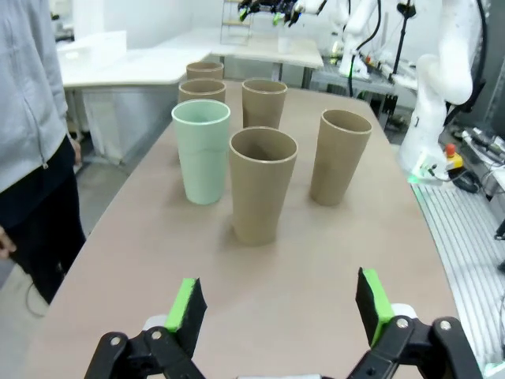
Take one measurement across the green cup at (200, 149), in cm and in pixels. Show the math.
Real size ~ 17.7 cm
Edges: (200, 99), (200, 204)
Apparent size = 204 - 99 = 105 px
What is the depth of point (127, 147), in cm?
219.3
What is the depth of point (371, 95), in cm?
236.8
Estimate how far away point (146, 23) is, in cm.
197.8
